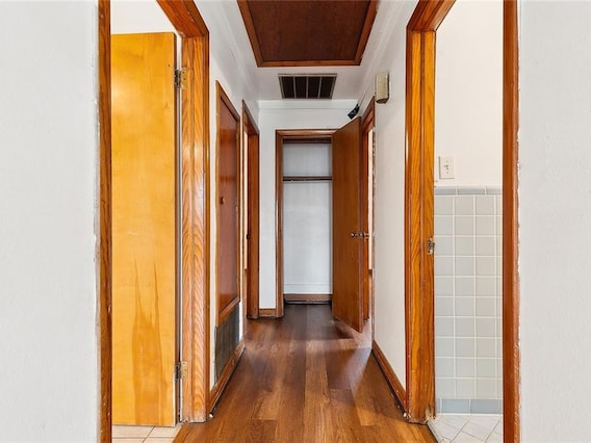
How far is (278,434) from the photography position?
175 cm

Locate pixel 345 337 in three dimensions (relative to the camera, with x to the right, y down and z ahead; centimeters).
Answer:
(45, 103, 322)

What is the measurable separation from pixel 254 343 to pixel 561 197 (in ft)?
8.77

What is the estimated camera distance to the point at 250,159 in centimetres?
386

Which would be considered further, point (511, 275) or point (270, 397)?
point (270, 397)

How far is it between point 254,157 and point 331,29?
161 centimetres

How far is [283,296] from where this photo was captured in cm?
441

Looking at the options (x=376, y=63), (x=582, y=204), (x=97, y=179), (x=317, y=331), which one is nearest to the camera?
(x=582, y=204)

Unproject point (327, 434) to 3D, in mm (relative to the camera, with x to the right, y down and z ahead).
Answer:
(153, 1022, 1749)

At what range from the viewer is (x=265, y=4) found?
2.28m

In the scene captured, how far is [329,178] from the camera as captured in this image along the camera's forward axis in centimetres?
471

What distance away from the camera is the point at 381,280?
261cm

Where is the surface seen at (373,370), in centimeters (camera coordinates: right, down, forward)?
(53, 102, 249)

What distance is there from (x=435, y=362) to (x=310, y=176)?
3223 millimetres

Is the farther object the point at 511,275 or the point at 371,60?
the point at 371,60

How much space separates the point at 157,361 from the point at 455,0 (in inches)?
84.0

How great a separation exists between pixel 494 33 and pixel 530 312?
165cm

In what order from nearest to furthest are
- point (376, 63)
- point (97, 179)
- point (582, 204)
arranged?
point (582, 204)
point (97, 179)
point (376, 63)

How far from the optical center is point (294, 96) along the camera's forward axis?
3828 mm

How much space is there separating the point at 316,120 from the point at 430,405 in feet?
9.85

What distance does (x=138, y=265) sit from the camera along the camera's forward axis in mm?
1783

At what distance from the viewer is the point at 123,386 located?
179cm

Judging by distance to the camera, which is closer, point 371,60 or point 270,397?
point 270,397
